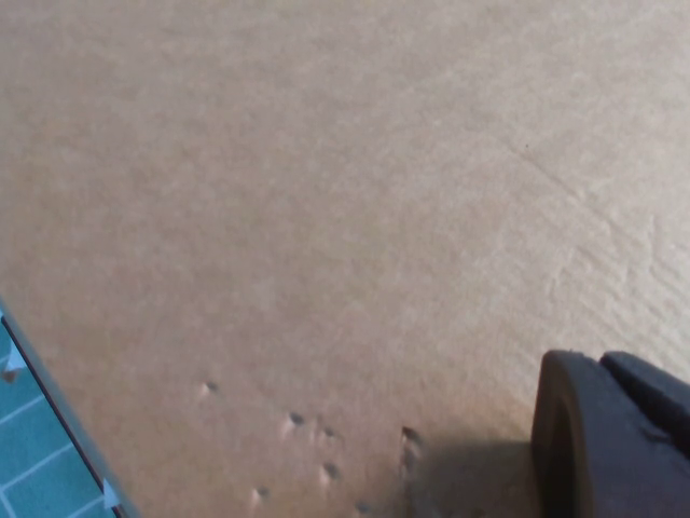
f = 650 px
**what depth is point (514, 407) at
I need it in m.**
0.121

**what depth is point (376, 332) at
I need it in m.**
0.128

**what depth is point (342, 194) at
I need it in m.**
0.146

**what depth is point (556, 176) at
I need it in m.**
0.149

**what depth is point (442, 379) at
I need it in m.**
0.123

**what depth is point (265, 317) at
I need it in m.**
0.131

